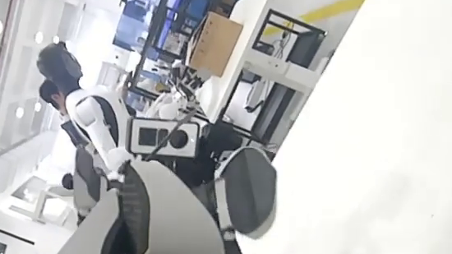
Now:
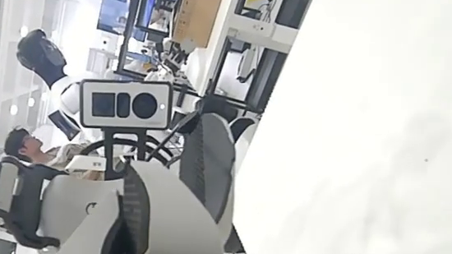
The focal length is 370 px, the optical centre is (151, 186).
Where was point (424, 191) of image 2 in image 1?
[426, 239]
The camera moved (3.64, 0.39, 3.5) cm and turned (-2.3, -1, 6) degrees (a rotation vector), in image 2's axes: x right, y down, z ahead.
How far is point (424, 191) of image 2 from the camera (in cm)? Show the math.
In image 1: (426, 239)
Lens distortion: small
With the camera's turn undone = (426, 239) rotated by (2.3, 1, -6) degrees = (439, 195)
Parallax in x = 439 - 424 = 15 px
Pixels from centre = 439 - 151 = 288 px
Depth = (focal length × move right - pixels from centre × move ahead) / parallax = (370 × 3.64 - 288 × 3.5) / 15 = (1346.8 - 1008) / 15 = 338.8 / 15 = 22.6 cm
